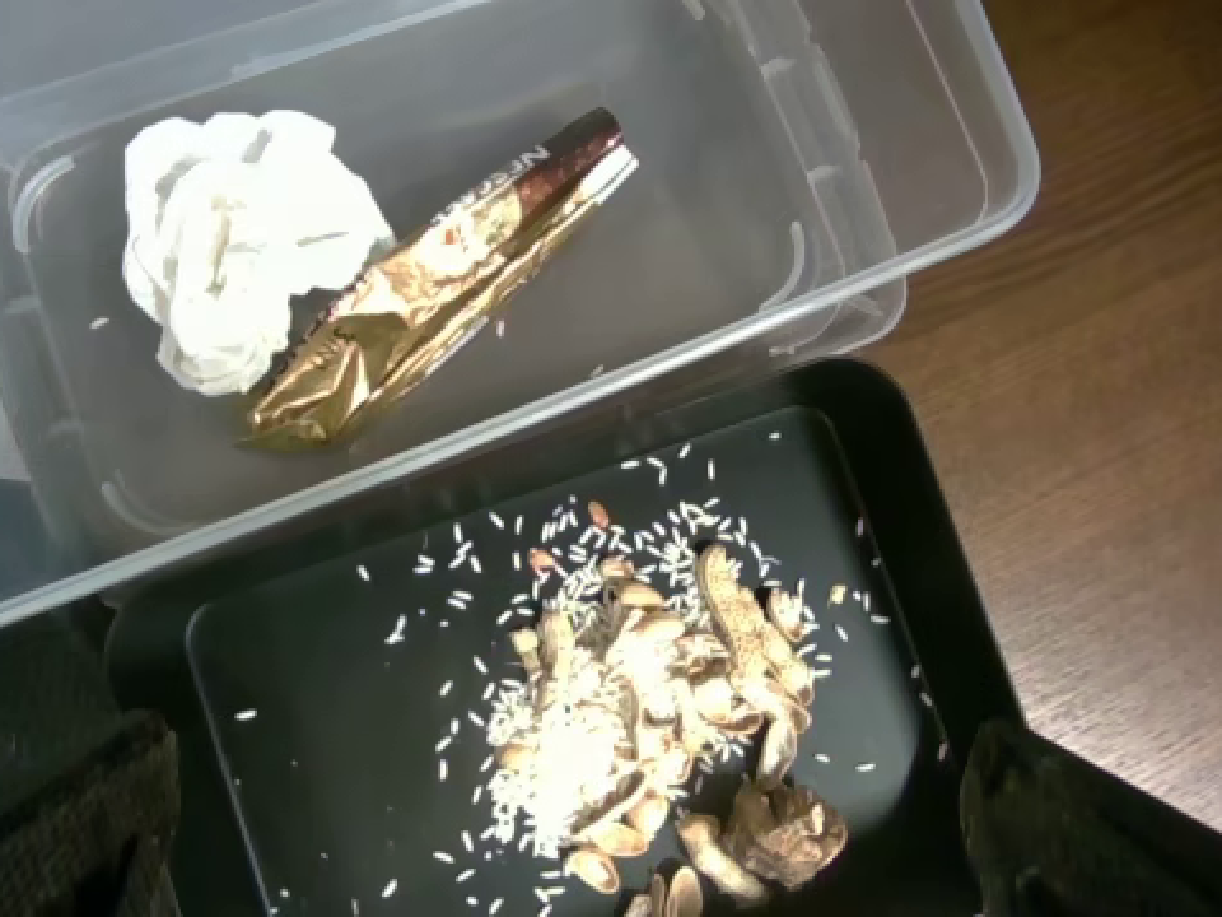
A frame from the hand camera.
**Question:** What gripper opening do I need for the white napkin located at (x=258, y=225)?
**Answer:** 84 mm

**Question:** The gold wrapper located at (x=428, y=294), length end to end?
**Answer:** 164 mm

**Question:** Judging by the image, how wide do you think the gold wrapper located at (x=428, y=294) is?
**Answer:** 39 mm

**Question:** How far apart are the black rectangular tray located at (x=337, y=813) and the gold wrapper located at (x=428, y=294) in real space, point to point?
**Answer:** 183 mm

